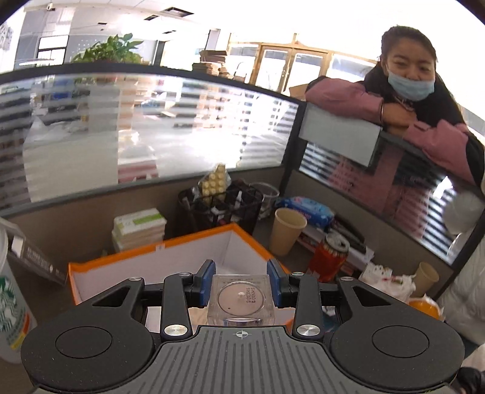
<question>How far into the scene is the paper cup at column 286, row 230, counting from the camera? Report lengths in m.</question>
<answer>0.48</answer>
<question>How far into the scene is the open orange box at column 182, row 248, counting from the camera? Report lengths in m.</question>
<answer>0.34</answer>
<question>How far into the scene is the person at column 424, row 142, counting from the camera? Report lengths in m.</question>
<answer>0.40</answer>
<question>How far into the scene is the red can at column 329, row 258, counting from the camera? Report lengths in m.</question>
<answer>0.40</answer>
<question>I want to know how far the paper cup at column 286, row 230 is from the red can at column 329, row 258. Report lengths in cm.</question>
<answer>11</answer>
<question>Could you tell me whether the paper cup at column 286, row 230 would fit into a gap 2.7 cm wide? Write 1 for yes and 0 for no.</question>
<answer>0</answer>
